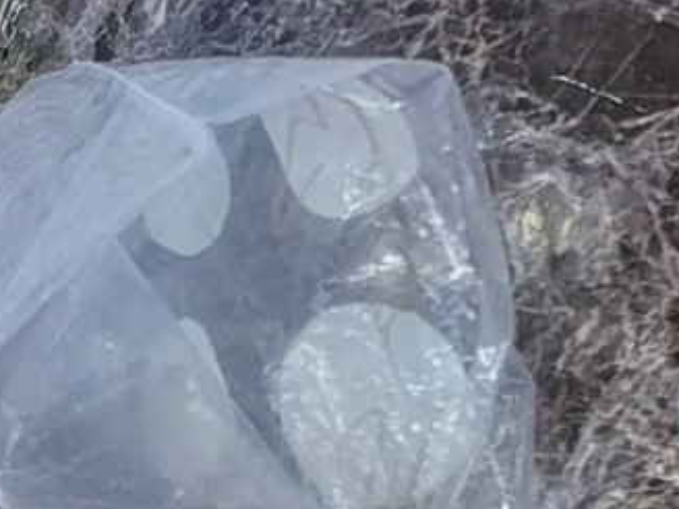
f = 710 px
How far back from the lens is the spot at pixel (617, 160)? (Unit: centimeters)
8.2 cm
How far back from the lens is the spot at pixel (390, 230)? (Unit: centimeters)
11.3 cm
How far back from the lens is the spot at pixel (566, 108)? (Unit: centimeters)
8.8 cm
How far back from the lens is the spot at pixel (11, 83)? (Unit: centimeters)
24.8 cm
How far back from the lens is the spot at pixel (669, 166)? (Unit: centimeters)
7.7 cm
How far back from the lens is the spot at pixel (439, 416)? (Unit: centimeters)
9.9 cm
